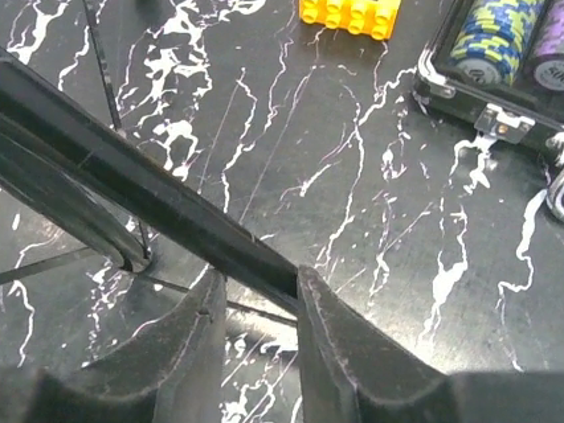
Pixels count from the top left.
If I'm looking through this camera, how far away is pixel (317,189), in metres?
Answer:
The depth is 0.324 m.
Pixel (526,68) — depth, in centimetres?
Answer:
Looks like 31.9 cm.
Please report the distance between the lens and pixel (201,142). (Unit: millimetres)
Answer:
It's roughly 336 mm from the lens.
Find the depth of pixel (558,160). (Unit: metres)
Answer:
0.295 m from the camera.
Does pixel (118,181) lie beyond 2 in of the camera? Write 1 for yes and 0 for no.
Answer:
1
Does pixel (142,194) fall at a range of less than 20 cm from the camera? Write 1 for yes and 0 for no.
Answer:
1
